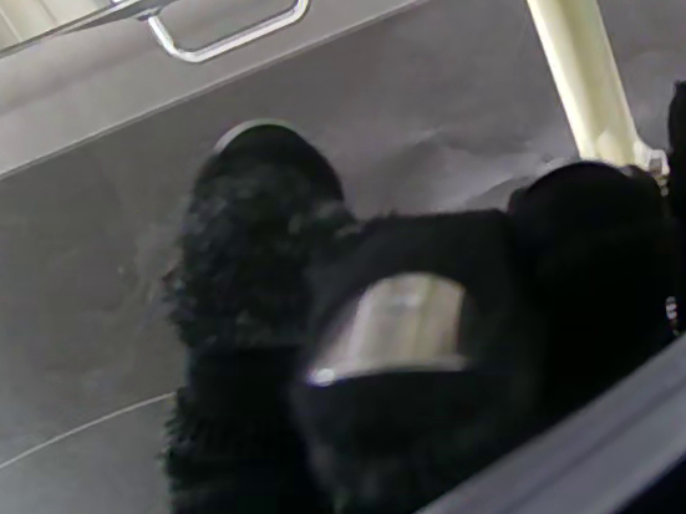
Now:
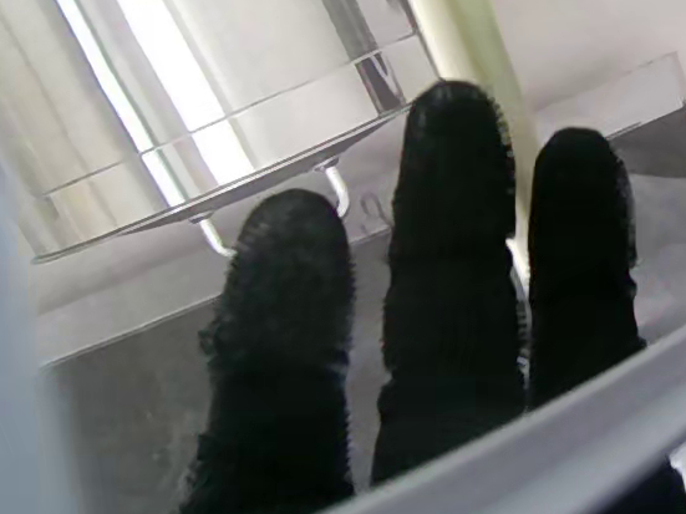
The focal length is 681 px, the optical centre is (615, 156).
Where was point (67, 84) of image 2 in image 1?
out of view
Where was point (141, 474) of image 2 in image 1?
[107, 290]
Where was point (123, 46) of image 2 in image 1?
out of view
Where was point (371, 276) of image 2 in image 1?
[337, 80]
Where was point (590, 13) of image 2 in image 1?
out of view
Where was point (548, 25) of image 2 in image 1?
out of view
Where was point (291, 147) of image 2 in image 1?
out of view
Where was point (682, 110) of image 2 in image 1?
out of view
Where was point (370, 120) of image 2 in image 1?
out of view
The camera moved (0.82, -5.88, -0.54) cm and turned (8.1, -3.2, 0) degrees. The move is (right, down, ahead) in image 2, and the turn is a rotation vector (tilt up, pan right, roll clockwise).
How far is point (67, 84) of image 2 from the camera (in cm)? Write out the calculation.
Same point in image 1: out of view, so can't triangulate
Depth: about 37.1 cm
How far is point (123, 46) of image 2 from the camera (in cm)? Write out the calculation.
Same point in image 1: out of view, so can't triangulate
Depth: about 36.7 cm
